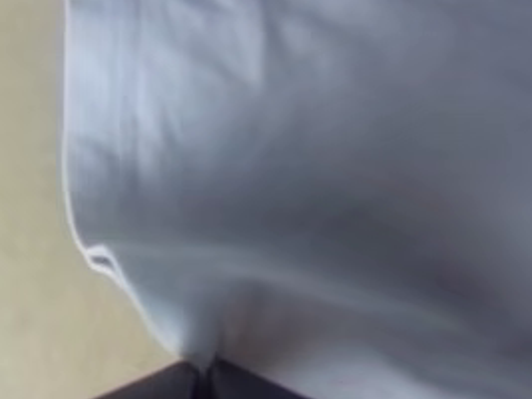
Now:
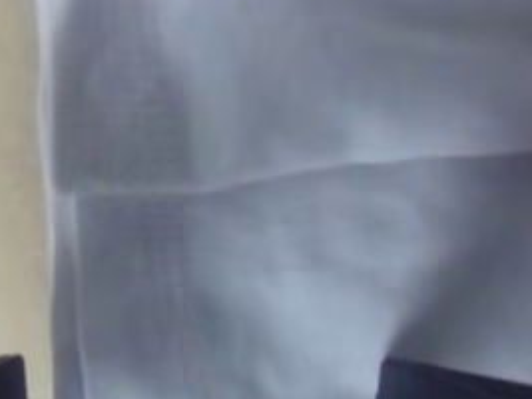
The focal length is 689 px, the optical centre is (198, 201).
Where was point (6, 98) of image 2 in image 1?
out of view
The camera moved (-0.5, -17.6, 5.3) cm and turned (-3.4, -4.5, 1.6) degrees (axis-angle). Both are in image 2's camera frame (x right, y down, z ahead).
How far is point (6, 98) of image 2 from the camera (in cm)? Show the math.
Match in image 1: out of view, so can't triangulate
Depth by eye ~ 13.5 cm
